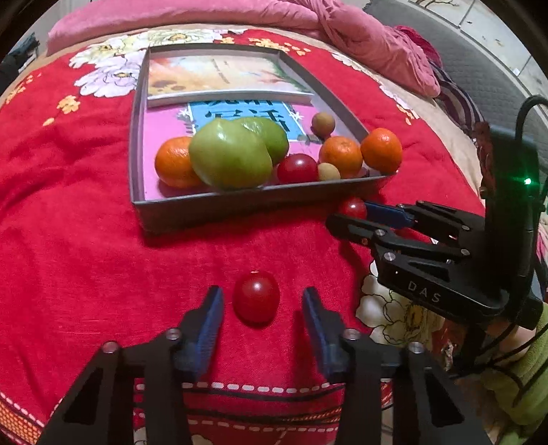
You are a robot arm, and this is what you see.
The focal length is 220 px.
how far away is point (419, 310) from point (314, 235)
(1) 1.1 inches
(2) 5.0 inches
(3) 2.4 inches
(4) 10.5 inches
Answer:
2
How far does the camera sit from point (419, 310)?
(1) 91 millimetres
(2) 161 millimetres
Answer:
2
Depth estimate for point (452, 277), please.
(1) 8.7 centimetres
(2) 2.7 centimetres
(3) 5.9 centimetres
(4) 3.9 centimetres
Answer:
1
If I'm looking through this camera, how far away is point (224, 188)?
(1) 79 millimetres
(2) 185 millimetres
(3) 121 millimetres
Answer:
3
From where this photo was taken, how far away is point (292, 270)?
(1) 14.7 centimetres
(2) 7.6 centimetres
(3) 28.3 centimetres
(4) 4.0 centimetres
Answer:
1
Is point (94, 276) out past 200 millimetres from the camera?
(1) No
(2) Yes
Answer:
1
